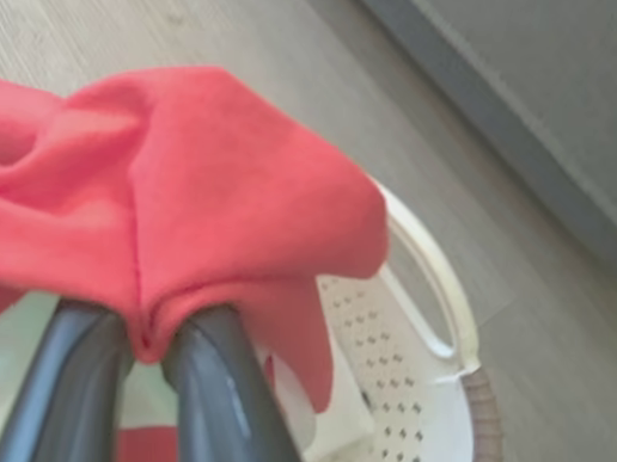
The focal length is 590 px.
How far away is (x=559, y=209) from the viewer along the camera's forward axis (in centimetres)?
43.4

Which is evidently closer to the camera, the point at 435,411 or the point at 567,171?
the point at 435,411

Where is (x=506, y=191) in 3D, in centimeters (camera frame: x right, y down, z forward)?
(15.3, -3.4, 51.4)

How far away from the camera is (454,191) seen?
50.1cm

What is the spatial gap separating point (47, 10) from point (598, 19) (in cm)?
38.8

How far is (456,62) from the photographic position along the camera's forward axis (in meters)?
0.401

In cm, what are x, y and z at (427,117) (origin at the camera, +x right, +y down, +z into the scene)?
(9.6, -9.5, 51.2)

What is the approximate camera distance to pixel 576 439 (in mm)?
478

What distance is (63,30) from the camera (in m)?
0.442

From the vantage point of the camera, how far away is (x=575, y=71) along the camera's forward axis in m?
0.340

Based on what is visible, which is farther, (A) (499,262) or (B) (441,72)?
(A) (499,262)

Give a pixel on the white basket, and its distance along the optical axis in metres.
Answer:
[429,431], 0.325 metres

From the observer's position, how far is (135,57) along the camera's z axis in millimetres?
455

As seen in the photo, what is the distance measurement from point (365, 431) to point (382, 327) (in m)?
0.078

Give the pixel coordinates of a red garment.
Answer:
(108, 203)

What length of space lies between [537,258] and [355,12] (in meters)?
0.246

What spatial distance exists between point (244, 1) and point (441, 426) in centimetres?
36.0

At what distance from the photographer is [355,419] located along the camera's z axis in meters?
0.375

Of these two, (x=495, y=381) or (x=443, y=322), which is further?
(x=495, y=381)
